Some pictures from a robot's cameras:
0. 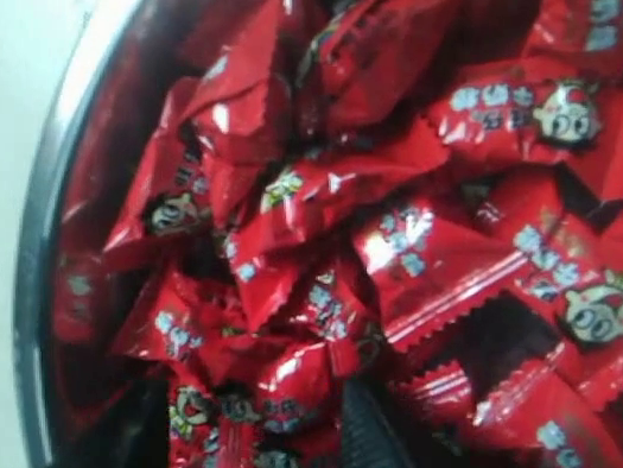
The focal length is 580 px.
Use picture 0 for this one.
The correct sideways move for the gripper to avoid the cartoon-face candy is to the left.
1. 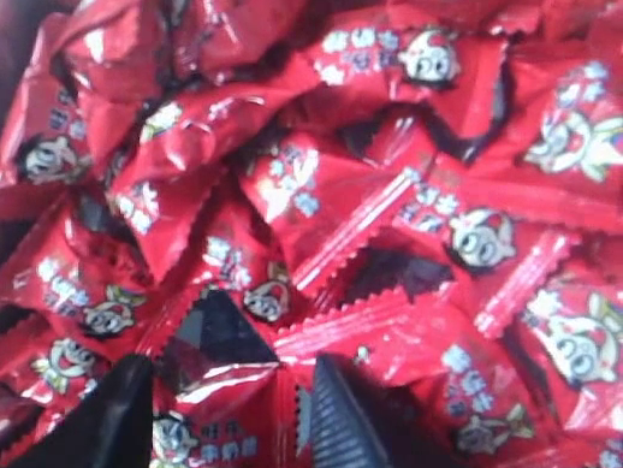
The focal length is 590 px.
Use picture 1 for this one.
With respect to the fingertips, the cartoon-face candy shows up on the right side of the frame.
